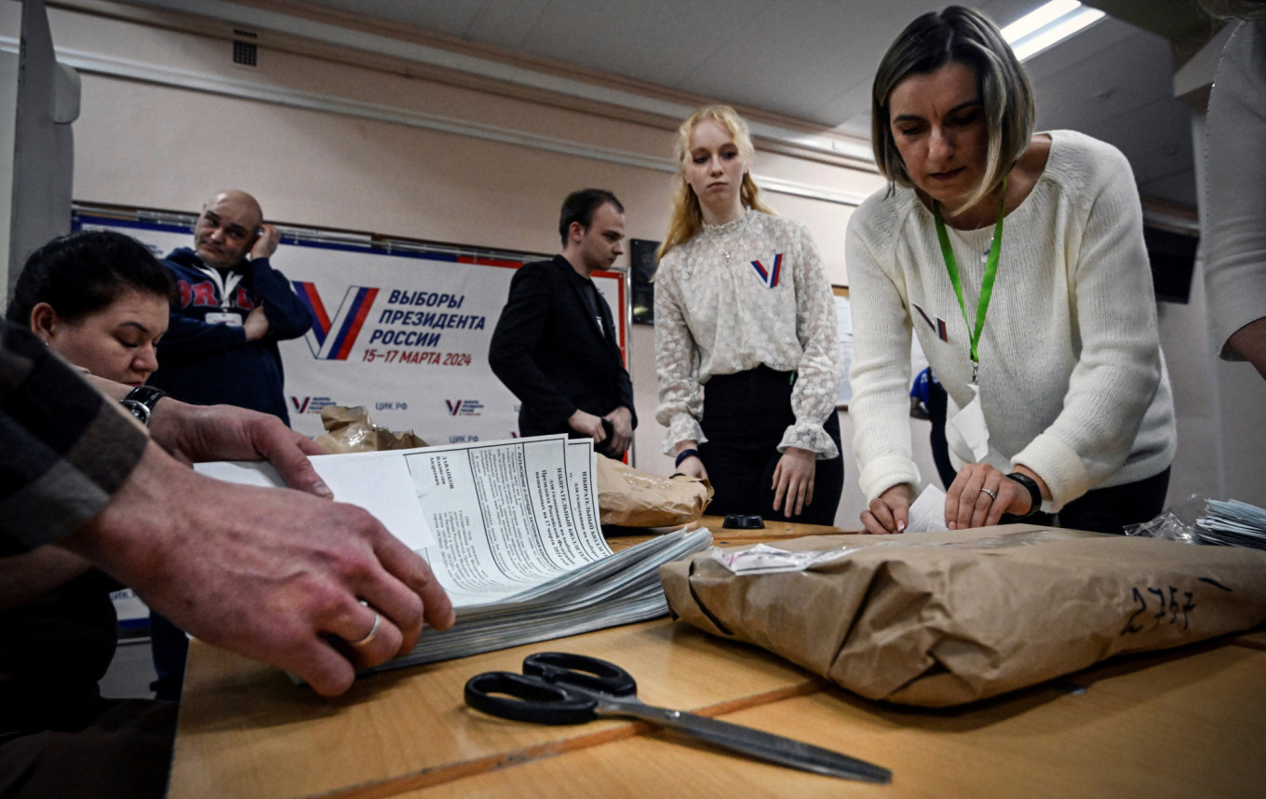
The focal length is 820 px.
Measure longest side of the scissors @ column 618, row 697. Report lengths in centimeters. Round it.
20 cm
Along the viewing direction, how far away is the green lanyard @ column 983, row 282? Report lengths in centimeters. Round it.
89 cm
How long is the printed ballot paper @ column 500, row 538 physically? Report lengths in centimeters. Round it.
33 cm
